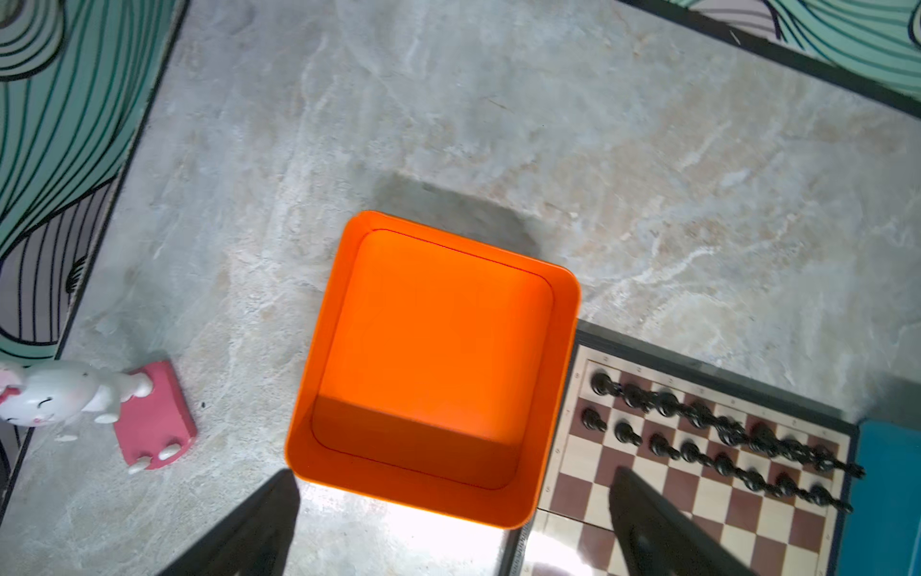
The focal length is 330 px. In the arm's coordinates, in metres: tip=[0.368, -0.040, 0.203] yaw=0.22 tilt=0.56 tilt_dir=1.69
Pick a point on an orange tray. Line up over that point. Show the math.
Orange tray: pixel (427, 409)
Going straight down, the gripper lands at: (436, 378)
Error right in the image ~ -0.008 m
Error up in the image ~ -0.024 m
Image right, in the arm's axes = (cos(yaw), sin(yaw)) = (cos(0.22), sin(0.22)) = (0.976, 0.218)
Image up, in the arm's axes = (-sin(yaw), cos(yaw)) = (-0.218, 0.976)
Move = error right * image right + error up * image up = -0.008 * (0.976, 0.218) + (-0.024) * (-0.218, 0.976) = (-0.003, -0.025) m
Goal = tip + move = (0.368, -0.040) + (-0.003, -0.025) = (0.365, -0.065) m
Distance to move = sqrt((-0.003)**2 + (-0.025)**2) = 0.025 m
Lined up before moving (within 0.02 m)? 0.025 >= 0.02, so no
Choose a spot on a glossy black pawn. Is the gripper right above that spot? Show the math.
Glossy black pawn: pixel (625, 435)
Going straight down, the gripper lands at: (436, 378)
Error right in the image ~ 0.157 m
Error up in the image ~ -0.042 m
Image right, in the arm's axes = (cos(yaw), sin(yaw)) = (cos(0.22), sin(0.22)) = (0.976, 0.218)
Image up, in the arm's axes = (-sin(yaw), cos(yaw)) = (-0.218, 0.976)
Move = error right * image right + error up * image up = 0.157 * (0.976, 0.218) + (-0.042) * (-0.218, 0.976) = (0.162, -0.007) m
Goal = tip + move = (0.368, -0.040) + (0.162, -0.007) = (0.530, -0.047) m
Distance to move = sqrt(0.162**2 + (-0.007)**2) = 0.162 m
Lined up (within 0.02 m)? 0.162 >= 0.02, so no
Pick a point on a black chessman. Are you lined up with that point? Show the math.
Black chessman: pixel (593, 421)
Going straight down, the gripper lands at: (436, 378)
Error right in the image ~ 0.129 m
Error up in the image ~ -0.031 m
Image right, in the arm's axes = (cos(yaw), sin(yaw)) = (cos(0.22), sin(0.22)) = (0.976, 0.218)
Image up, in the arm's axes = (-sin(yaw), cos(yaw)) = (-0.218, 0.976)
Move = error right * image right + error up * image up = 0.129 * (0.976, 0.218) + (-0.031) * (-0.218, 0.976) = (0.133, -0.002) m
Goal = tip + move = (0.368, -0.040) + (0.133, -0.002) = (0.501, -0.042) m
Distance to move = sqrt(0.133**2 + (-0.002)**2) = 0.133 m
Lined up (within 0.02 m)? 0.133 >= 0.02, so no
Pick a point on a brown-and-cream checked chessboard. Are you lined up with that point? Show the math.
Brown-and-cream checked chessboard: pixel (775, 533)
Going straight down, the gripper lands at: (436, 378)
Error right in the image ~ 0.301 m
Error up in the image ~ -0.129 m
Image right, in the arm's axes = (cos(yaw), sin(yaw)) = (cos(0.22), sin(0.22)) = (0.976, 0.218)
Image up, in the arm's axes = (-sin(yaw), cos(yaw)) = (-0.218, 0.976)
Move = error right * image right + error up * image up = 0.301 * (0.976, 0.218) + (-0.129) * (-0.218, 0.976) = (0.322, -0.060) m
Goal = tip + move = (0.368, -0.040) + (0.322, -0.060) = (0.690, -0.100) m
Distance to move = sqrt(0.322**2 + (-0.060)**2) = 0.328 m
Lined up (within 0.02 m)? 0.328 >= 0.02, so no
